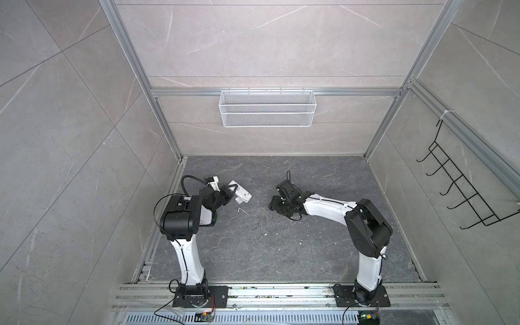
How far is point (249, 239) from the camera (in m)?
0.900
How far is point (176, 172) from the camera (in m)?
1.214
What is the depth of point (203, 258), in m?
0.847
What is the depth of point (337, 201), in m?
0.603
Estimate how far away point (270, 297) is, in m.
0.762
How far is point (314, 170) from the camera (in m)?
1.161
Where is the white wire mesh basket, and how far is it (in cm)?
(291, 110), 90.2 cm
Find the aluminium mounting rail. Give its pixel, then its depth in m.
(404, 296), 0.767 m
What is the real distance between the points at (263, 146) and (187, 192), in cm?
55.5
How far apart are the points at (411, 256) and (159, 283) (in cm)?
110.6
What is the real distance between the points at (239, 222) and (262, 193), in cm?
19.7
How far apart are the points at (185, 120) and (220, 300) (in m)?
0.873
